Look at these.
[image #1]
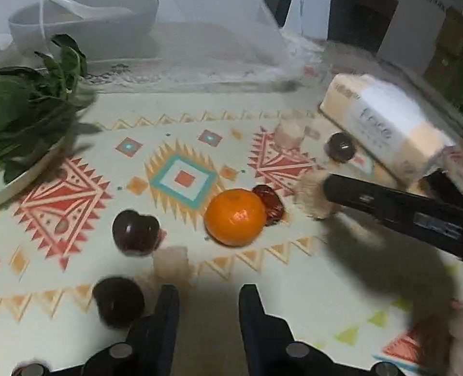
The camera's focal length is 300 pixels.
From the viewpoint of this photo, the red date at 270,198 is 19.8cm away.
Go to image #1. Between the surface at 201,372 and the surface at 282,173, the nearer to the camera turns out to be the surface at 201,372.
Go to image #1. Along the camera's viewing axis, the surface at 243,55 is 31.4cm out.
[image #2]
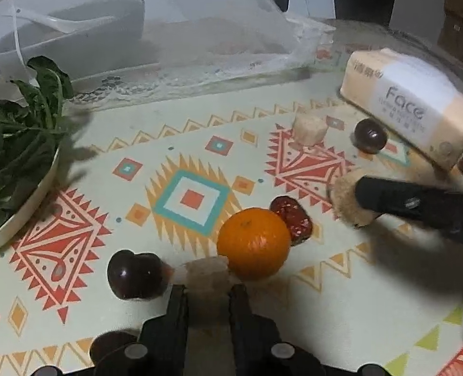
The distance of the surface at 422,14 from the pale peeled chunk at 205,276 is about 247.2cm.
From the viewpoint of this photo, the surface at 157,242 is 16.5cm away.
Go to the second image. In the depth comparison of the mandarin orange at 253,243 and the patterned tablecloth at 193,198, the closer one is the mandarin orange.
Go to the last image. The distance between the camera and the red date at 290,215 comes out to 16.0cm.
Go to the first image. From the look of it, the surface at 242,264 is 18.0cm from the camera.
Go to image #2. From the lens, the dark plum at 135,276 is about 12.7cm away.
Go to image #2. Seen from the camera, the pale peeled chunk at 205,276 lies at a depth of 12.5cm.
